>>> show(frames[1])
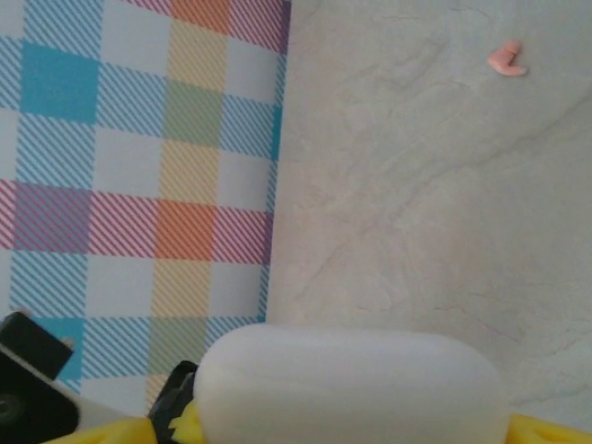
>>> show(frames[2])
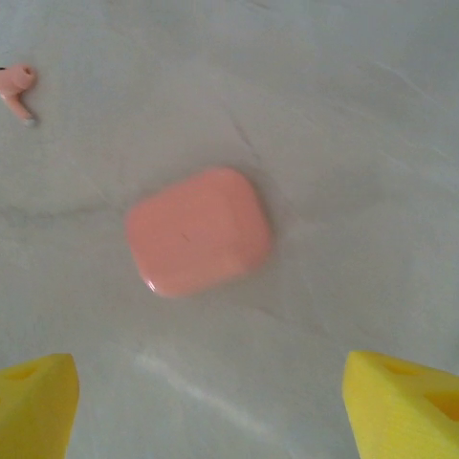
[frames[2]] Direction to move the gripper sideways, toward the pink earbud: left.
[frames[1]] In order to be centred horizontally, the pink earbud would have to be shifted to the left.
